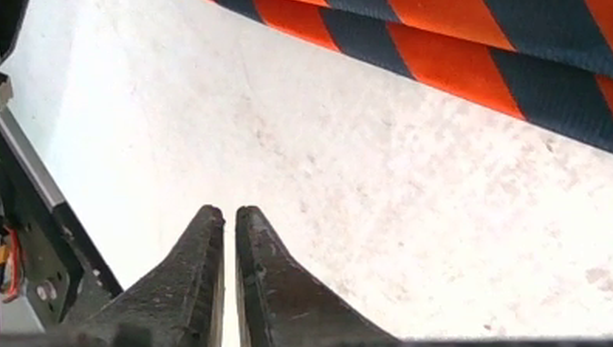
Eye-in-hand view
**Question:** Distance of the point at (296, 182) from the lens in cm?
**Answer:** 23.6 cm

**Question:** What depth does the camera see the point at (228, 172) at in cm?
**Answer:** 26.2 cm

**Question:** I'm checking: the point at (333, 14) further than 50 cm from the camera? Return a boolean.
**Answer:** false

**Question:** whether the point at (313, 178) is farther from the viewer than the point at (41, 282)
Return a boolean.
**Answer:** false

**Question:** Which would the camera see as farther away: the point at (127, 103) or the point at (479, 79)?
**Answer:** the point at (127, 103)

